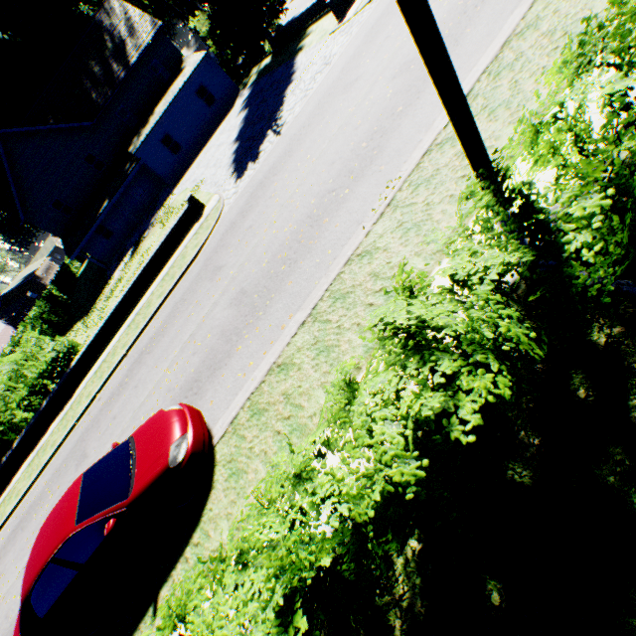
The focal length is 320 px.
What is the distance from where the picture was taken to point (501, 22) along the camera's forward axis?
6.98m

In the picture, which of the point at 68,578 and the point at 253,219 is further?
the point at 253,219

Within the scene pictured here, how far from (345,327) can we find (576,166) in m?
3.70

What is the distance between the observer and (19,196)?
26938mm

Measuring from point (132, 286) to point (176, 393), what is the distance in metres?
9.45

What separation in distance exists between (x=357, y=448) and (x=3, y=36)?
48.4 metres

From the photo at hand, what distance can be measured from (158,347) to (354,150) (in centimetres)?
914

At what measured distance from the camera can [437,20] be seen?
9.02 meters

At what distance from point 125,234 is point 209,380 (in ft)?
100

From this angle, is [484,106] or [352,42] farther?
[352,42]

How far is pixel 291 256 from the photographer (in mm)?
8156

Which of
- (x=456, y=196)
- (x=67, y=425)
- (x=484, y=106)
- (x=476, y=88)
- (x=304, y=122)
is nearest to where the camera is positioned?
(x=456, y=196)

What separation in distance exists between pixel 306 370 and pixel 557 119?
15.2 feet

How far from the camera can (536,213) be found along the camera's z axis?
234cm

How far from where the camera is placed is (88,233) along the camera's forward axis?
2616 centimetres

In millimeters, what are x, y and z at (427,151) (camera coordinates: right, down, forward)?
(2189, -3319, 6340)

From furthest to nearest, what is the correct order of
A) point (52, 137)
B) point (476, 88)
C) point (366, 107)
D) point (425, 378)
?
point (52, 137), point (366, 107), point (476, 88), point (425, 378)

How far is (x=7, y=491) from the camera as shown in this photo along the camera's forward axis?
15336mm

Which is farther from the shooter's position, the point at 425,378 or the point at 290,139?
the point at 290,139

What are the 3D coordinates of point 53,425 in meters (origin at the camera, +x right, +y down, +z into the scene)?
(-12.91, 5.26, 15.50)

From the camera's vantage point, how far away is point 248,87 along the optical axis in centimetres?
2541

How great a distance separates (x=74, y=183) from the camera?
93.1ft

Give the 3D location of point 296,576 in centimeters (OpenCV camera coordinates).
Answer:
(-16, 193, 238)
